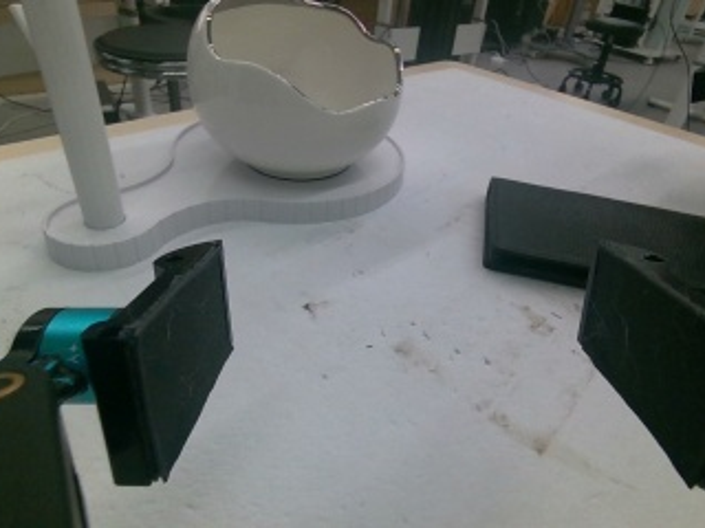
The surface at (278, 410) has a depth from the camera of 18.7 cm.
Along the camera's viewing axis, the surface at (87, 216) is 25.0 cm out.
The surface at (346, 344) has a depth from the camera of 21.9 cm.
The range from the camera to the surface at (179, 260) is 9.6 cm.
